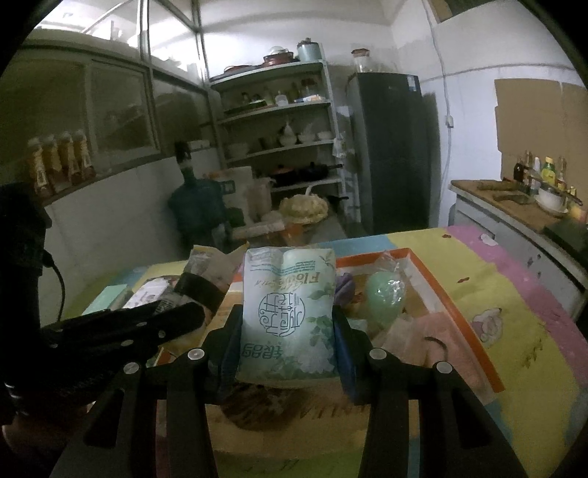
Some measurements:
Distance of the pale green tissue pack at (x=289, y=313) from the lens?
about 10.7 cm
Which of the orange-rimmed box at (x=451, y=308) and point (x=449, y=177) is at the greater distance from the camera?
point (x=449, y=177)
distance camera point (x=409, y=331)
about 15.3 cm
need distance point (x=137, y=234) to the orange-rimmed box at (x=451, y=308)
about 92.1 cm
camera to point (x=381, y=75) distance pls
about 120.6 cm
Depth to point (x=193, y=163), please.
about 127.0 cm
